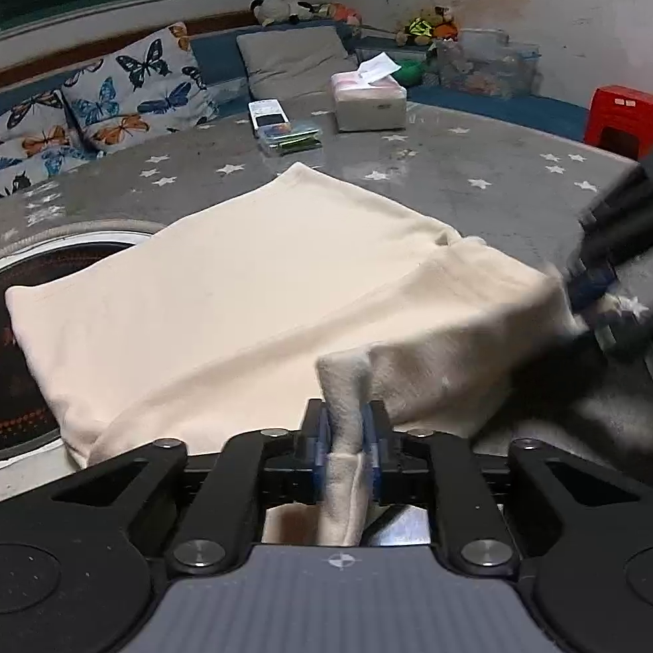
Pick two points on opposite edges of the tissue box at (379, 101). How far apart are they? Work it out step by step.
Real size ≈ 8.8 cm
Edges: (333, 101), (406, 101)
Size in pixels = 406 - 333 = 73 px
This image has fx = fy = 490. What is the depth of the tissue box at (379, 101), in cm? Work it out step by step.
Depth = focal length * real size / size in pixels = 490 * 8.8 / 73 = 59.1 cm
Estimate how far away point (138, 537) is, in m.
0.064
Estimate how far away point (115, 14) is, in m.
2.137
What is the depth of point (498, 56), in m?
1.950
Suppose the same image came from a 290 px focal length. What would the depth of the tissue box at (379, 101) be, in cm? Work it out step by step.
Depth = focal length * real size / size in pixels = 290 * 8.8 / 73 = 35.0 cm
